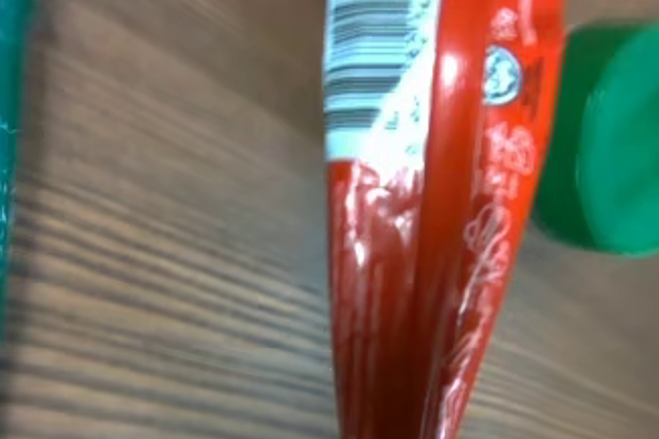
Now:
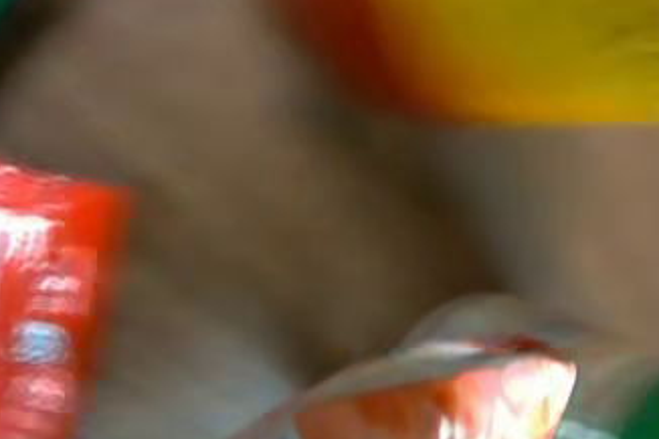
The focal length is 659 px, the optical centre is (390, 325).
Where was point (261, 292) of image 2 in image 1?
[276, 78]
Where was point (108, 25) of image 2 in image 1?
out of view
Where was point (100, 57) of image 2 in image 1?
out of view
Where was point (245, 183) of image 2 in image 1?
out of view
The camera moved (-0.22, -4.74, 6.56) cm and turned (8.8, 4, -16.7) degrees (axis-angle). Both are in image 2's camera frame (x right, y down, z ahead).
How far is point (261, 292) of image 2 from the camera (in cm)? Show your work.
Match in image 1: (276, 78)
Lens distortion: small
Without the rotation = (276, 78) rotated by (-8.8, -4, 16.7) degrees = (294, 157)
Disparity in y = 157 - 292 = -135 px
Pixels from centre = 157 - 325 = -168 px
Depth = (focal length * move down - pixels from centre * move ahead) / disparity = (659 * (-4.74) - (-168) * 6.56) / (-135) = (-3123.66 - (-1102.08)) / (-135) = -2021.58 / (-135) = 15.0 cm
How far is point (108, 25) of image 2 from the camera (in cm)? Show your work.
Match in image 1: out of view, so can't triangulate
Depth: about 11.5 cm
